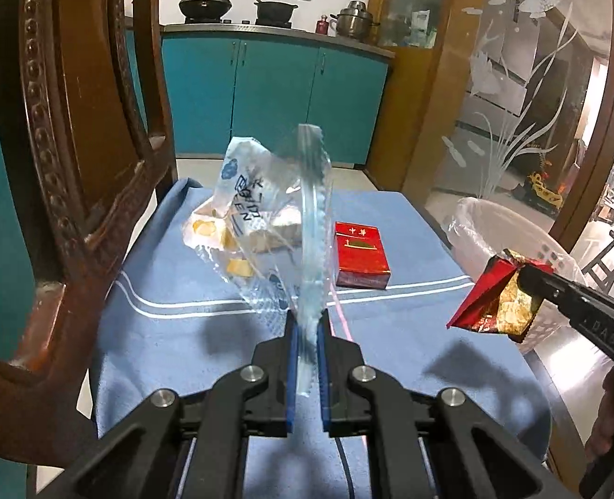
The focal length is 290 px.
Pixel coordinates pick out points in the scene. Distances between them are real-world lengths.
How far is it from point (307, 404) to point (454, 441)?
163 mm

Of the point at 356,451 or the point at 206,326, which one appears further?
the point at 206,326

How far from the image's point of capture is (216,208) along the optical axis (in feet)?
0.521

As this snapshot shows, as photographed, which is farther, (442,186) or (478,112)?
(442,186)

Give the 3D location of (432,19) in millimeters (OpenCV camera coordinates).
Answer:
(635, -1155, 994)

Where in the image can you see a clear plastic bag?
[266, 208]

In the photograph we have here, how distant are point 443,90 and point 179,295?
126.8 centimetres

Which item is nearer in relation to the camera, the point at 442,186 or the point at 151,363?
the point at 151,363

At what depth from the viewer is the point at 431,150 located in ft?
3.752

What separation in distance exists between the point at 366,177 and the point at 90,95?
1.686 m

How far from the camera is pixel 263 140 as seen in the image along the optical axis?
1539 mm

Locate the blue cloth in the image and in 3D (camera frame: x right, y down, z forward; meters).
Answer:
(186,334), at (-0.102, 0.073, 0.221)

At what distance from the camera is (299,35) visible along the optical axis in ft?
3.884

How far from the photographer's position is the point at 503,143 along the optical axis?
0.740m

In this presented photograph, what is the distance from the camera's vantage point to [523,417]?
180 millimetres

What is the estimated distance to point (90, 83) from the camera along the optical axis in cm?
14.1

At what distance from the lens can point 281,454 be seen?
0.515 feet

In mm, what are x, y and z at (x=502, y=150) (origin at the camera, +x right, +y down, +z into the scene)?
(646, -325, 748)

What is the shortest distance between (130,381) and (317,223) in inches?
6.52
